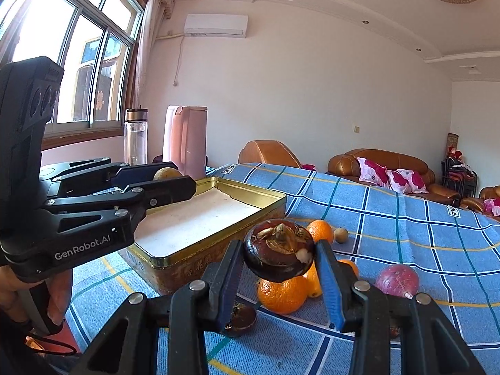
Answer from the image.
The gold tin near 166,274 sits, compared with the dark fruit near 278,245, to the left in the photo.
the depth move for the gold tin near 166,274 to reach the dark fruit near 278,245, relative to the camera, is closer
